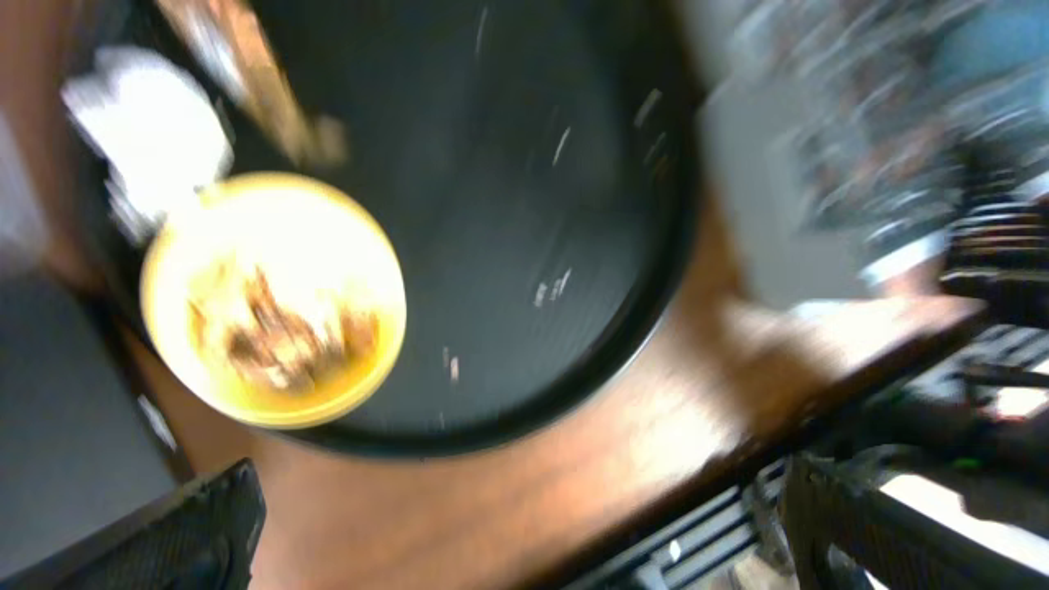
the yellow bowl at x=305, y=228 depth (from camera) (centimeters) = 29.2
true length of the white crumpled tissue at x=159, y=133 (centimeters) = 8.9
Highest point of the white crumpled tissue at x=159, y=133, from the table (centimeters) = 2.7
